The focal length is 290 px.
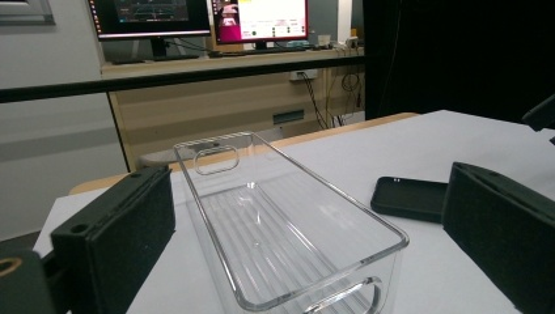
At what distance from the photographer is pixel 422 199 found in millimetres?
322

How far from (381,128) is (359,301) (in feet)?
1.568

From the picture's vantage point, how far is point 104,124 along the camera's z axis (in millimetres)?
1258

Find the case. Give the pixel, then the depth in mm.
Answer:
[409,196], 330 mm

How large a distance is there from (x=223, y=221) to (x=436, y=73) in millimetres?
1597

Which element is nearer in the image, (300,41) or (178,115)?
(178,115)

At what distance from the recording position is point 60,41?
3.595 ft

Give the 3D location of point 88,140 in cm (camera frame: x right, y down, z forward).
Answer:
(-84.0, -7.0, 124.5)

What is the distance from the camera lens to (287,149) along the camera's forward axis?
508 millimetres

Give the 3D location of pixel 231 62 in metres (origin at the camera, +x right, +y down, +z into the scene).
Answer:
(-0.239, -0.475, 1.427)

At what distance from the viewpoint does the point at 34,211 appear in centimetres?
123.1

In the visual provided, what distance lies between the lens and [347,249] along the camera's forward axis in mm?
214

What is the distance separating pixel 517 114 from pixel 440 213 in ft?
4.101

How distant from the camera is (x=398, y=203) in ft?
1.046

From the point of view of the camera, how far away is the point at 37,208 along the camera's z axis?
1.233m

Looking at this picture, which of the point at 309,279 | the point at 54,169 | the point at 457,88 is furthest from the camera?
the point at 457,88

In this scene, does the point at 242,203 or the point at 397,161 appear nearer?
the point at 242,203

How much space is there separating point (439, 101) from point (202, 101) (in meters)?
1.270
